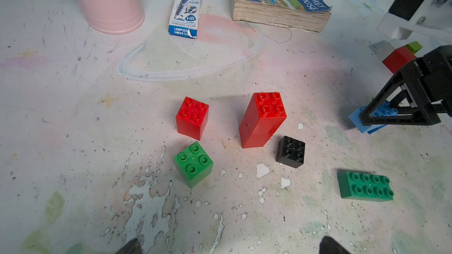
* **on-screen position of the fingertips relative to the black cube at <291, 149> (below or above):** below
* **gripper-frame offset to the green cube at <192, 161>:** left 1.7in, down 1.0in, forward 4.1in
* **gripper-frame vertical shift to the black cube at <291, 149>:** down 1.4in
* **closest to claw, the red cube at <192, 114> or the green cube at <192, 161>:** the green cube
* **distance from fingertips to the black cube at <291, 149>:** 6.8in
